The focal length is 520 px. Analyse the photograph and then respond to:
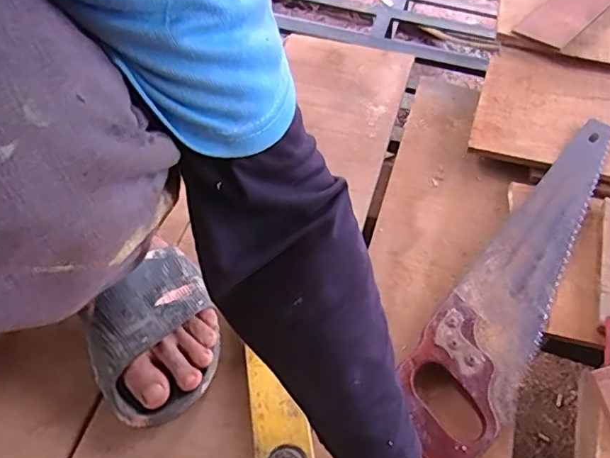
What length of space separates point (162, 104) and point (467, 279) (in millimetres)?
405

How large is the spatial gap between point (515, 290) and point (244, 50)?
414 millimetres

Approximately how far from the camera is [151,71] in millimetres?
222

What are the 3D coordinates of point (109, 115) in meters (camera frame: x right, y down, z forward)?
(-0.070, -0.041, 0.202)

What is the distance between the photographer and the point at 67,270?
0.656 feet

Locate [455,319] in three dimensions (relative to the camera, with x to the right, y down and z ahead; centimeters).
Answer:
(15.2, 9.1, 51.1)

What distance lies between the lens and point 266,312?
34.4 cm

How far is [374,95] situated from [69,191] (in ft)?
1.914

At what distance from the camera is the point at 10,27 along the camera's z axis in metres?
0.175

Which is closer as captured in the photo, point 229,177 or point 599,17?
point 229,177

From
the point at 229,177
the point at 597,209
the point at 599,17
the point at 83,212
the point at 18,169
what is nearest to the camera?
the point at 18,169

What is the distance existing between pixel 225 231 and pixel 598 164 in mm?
505

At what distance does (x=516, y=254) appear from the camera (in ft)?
1.815

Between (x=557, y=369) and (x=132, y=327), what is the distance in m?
1.091

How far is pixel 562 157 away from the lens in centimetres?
60.9

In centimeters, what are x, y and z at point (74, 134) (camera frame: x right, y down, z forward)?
(-7.6, -3.2, 18.8)

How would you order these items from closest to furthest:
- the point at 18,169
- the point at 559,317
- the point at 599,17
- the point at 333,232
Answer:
the point at 18,169 → the point at 333,232 → the point at 559,317 → the point at 599,17

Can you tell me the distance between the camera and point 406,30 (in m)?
1.741

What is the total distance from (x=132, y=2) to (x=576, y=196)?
1.761 ft

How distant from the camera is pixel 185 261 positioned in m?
0.547

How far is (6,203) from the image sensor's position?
0.570 ft

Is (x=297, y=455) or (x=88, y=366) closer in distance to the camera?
(x=297, y=455)

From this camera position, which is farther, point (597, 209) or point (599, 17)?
point (599, 17)
